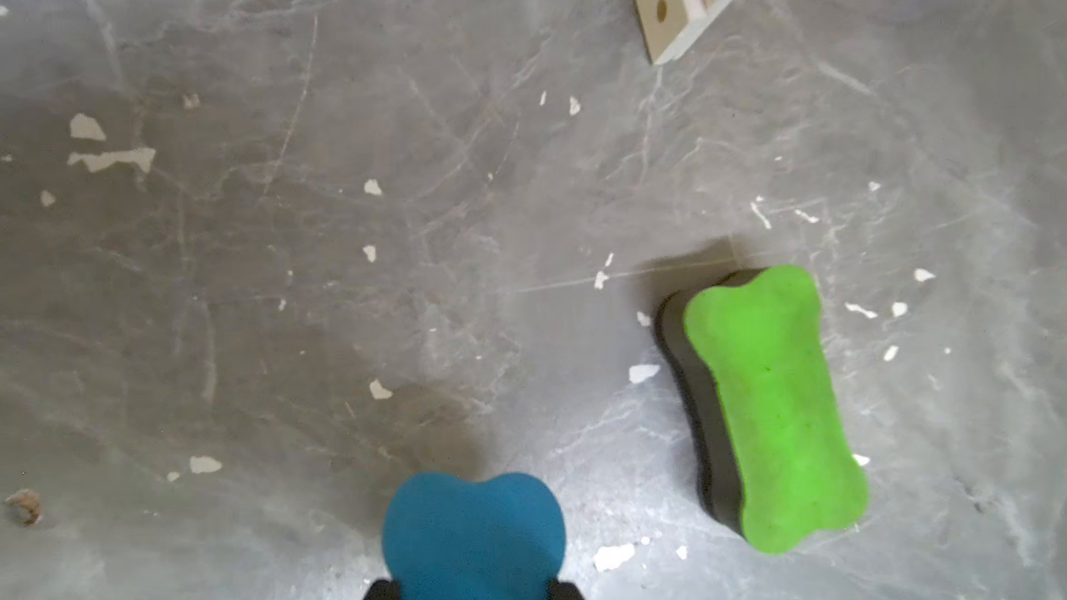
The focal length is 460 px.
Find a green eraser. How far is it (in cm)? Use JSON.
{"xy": [750, 321], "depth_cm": 12.3}
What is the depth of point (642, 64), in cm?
14.2
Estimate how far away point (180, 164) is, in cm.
13.3
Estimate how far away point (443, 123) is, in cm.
13.8
